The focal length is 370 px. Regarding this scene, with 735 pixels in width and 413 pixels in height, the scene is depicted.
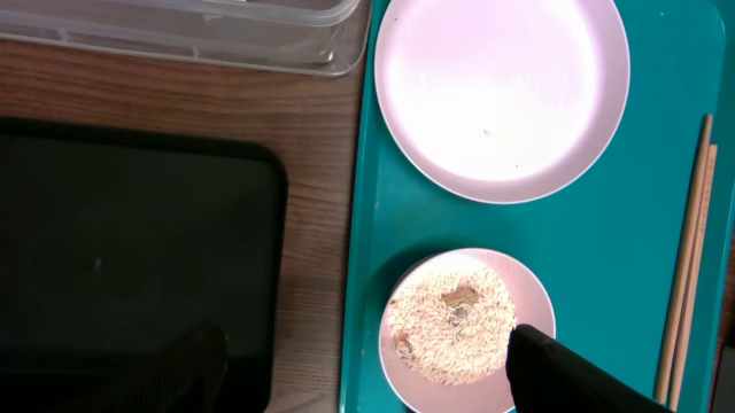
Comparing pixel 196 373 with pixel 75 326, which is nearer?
pixel 196 373

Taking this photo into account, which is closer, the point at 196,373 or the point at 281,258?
the point at 196,373

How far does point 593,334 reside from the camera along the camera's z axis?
0.302 metres

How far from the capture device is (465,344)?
27.0 cm

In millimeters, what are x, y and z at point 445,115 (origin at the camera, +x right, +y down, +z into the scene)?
(56, -68, 274)

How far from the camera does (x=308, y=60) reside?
263 millimetres

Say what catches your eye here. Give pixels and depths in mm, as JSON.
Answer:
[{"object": "black tray", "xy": [126, 254], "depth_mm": 262}, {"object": "small white bowl", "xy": [528, 302], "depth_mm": 265}, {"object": "teal tray", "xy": [365, 219], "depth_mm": 272}]

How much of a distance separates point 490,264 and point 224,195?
0.201 m

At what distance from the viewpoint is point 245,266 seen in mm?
271

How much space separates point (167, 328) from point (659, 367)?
0.395 m

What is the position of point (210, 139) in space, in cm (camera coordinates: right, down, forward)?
(-11.2, -4.9, 26.3)

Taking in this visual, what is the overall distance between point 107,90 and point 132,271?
0.127 m

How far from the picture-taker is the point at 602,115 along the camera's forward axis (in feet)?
0.902

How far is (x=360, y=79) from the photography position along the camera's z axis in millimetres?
272

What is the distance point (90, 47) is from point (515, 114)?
11.93 inches

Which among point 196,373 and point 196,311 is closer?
point 196,373

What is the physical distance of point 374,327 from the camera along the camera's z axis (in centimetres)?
28.4

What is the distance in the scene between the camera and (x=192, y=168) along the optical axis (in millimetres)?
262
